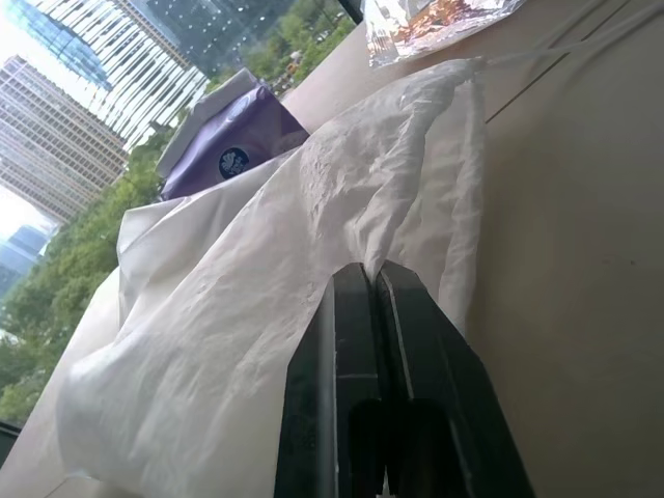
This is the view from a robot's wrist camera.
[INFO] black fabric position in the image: Not in view
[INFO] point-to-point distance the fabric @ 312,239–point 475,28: 0.19 m
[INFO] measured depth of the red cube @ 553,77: Not in the image
